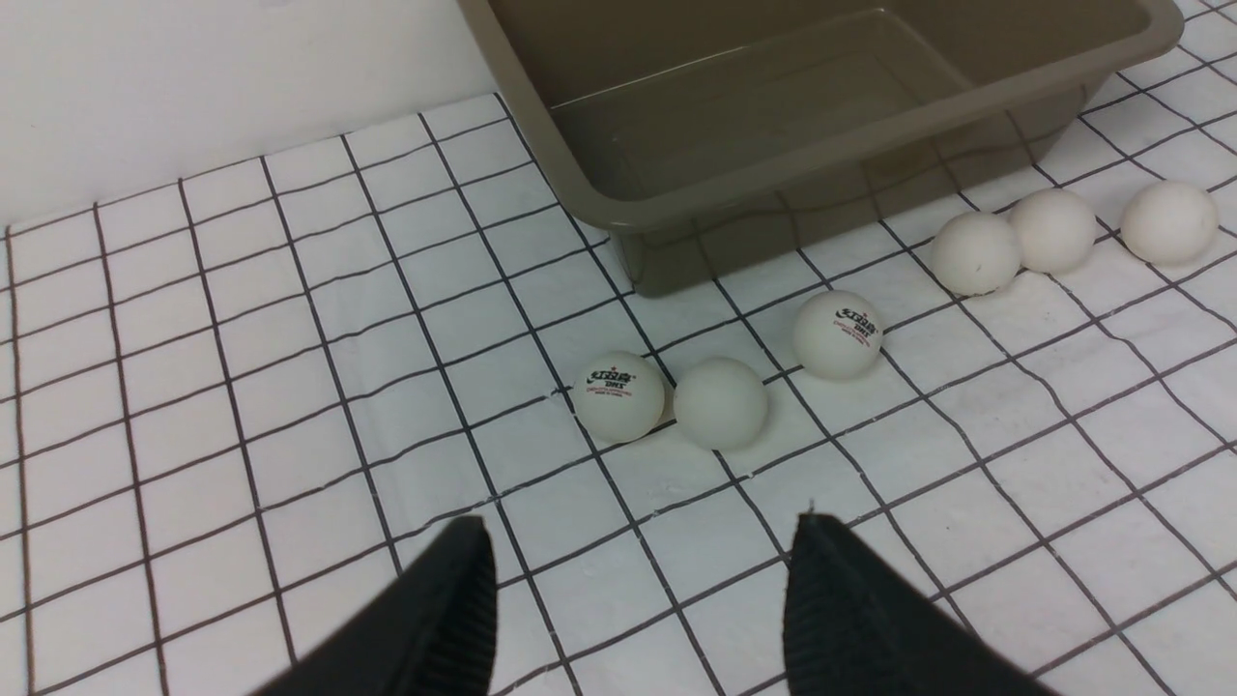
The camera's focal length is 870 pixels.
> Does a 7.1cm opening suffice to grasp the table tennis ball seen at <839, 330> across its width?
yes
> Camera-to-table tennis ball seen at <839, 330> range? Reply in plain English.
Close to 37.1cm.
